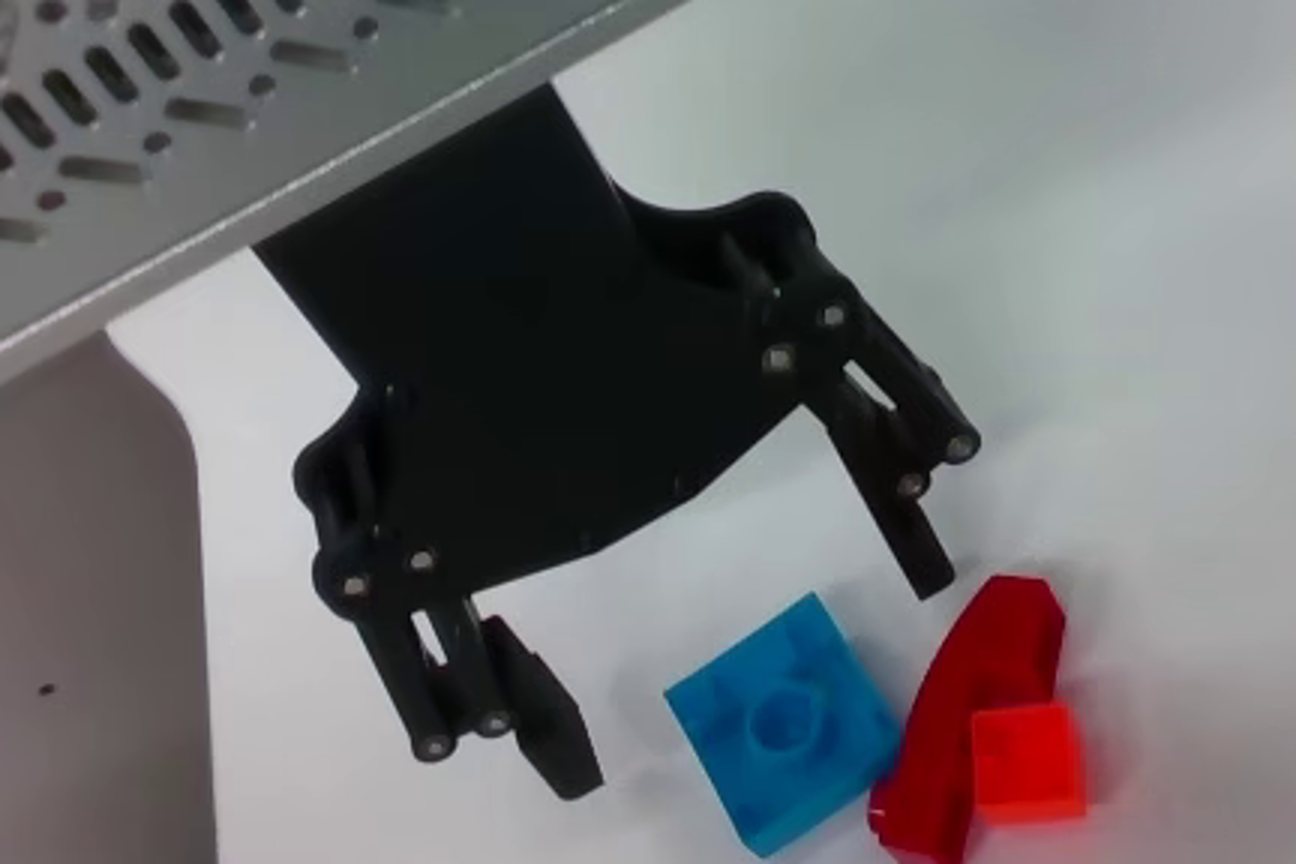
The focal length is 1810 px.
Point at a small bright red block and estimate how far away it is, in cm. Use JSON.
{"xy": [1033, 763], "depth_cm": 28.6}
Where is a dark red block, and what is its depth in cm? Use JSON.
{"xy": [955, 727], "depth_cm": 29.1}
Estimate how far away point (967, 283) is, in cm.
35.0
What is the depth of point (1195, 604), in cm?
30.1
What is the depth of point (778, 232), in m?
0.244
